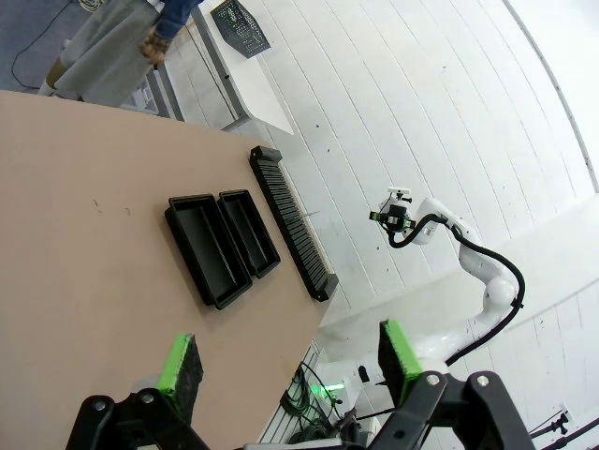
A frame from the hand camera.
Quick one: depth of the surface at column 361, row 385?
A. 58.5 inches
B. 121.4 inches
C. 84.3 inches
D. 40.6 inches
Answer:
D. 40.6 inches
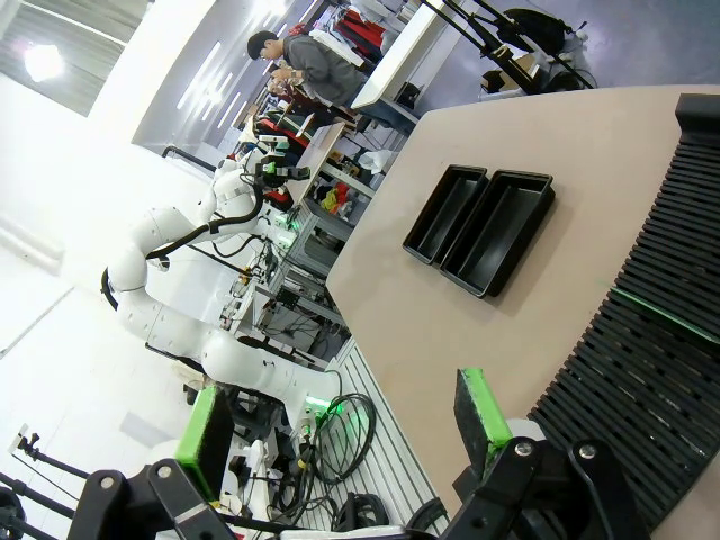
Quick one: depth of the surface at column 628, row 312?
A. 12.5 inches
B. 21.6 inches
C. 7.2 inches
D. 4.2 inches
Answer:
A. 12.5 inches
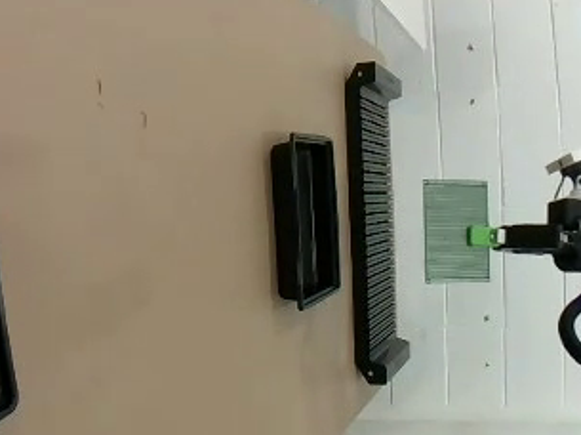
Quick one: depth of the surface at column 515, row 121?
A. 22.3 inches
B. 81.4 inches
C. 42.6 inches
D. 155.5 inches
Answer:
B. 81.4 inches
